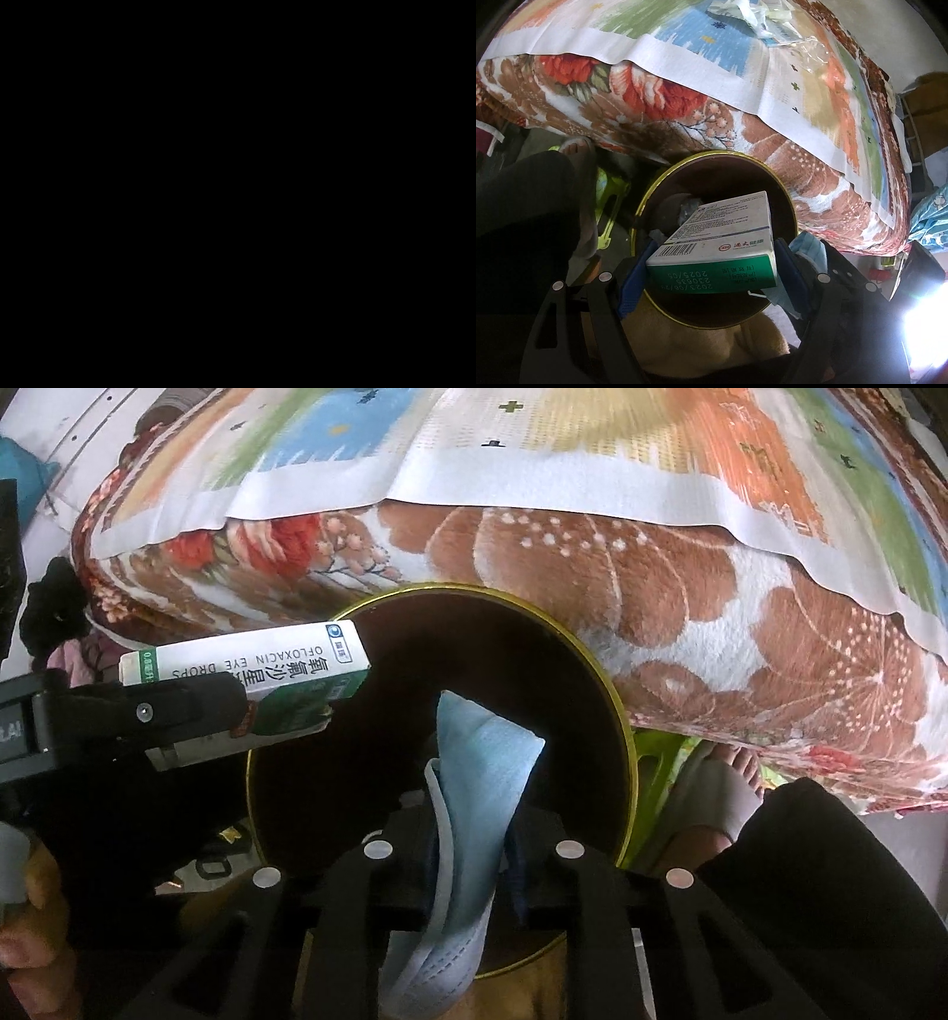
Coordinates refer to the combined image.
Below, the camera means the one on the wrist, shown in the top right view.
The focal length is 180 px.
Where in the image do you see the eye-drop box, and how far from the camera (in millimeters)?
(714, 237), 105 millimeters

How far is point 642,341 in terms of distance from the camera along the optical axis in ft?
0.613

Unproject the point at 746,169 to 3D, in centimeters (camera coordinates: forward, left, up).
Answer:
(26.1, -5.0, 3.3)

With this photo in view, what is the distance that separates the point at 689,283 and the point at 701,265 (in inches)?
0.60

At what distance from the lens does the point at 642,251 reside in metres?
0.098

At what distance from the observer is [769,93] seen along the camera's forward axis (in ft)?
0.640

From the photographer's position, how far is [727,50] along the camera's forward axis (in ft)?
0.602

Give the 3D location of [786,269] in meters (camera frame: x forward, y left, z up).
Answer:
(0.086, -0.040, -0.041)

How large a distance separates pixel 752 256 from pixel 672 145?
8.04 inches

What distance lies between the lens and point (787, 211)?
10.69 inches

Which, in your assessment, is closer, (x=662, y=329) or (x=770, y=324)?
(x=662, y=329)

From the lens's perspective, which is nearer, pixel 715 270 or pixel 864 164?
pixel 715 270

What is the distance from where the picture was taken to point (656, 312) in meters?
0.221

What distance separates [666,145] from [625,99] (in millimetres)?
91

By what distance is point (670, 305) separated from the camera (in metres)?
0.198

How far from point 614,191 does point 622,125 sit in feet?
1.008

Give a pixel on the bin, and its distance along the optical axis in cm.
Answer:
(783, 189), 26.0 cm

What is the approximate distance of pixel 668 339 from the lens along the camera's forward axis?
0.207 metres

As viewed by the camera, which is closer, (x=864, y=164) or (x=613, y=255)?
(x=864, y=164)
